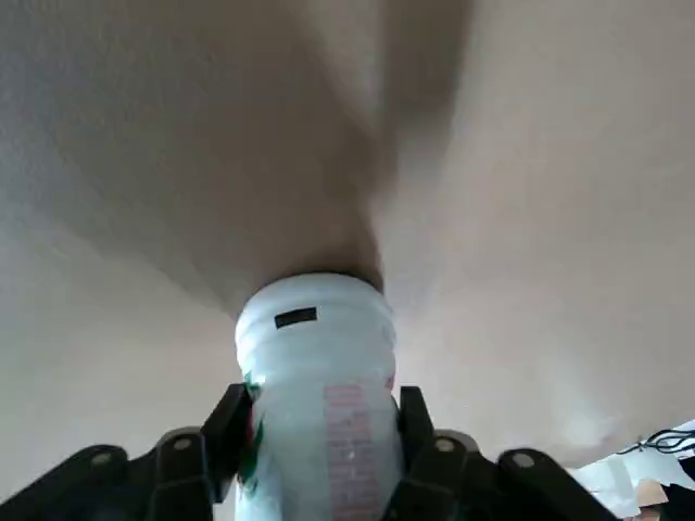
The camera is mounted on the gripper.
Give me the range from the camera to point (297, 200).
12 centimetres.
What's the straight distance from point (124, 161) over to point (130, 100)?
2 centimetres.
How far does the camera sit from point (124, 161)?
10 centimetres.
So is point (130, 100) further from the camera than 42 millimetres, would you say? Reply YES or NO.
YES.
